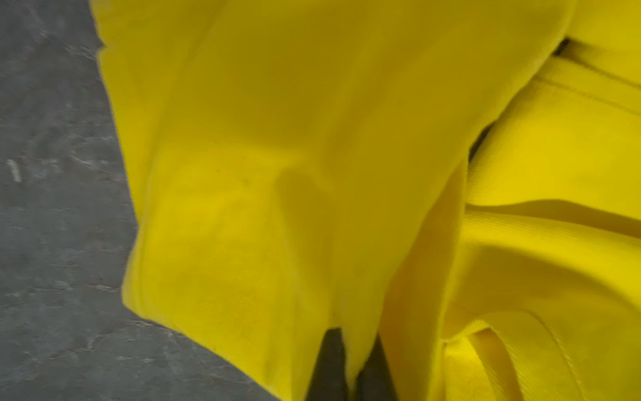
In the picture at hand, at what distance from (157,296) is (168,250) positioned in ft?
0.099

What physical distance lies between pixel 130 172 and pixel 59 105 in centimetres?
6.3

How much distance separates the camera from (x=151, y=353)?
271 mm

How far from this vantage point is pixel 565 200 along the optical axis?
0.153m

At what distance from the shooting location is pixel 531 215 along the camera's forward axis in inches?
6.34

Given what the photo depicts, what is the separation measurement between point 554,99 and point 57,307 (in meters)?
0.345

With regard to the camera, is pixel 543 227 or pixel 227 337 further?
pixel 227 337

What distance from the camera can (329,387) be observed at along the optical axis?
2.98 inches

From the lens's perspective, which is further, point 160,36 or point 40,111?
point 40,111

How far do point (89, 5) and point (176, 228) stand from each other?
0.135 m

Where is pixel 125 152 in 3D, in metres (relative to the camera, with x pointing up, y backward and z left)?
(0.029, -0.218, 0.121)

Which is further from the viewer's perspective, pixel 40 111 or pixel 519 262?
pixel 40 111

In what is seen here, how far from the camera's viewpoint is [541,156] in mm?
149

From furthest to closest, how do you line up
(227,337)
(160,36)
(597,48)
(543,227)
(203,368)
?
(203,368) > (227,337) > (160,36) > (543,227) > (597,48)

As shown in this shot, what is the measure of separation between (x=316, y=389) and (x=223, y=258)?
13.7cm

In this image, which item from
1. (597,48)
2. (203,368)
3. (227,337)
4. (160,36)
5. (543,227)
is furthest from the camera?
(203,368)

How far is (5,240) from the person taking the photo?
0.868 feet

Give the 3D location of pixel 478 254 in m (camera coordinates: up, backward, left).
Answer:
(-0.025, -0.173, -0.082)

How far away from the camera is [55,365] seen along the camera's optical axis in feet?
0.962

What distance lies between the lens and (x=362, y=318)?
3.44 inches

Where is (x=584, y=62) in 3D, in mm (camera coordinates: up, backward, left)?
(55, -131, -112)

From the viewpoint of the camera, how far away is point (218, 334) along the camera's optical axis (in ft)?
0.703

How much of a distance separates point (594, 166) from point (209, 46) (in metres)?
0.195
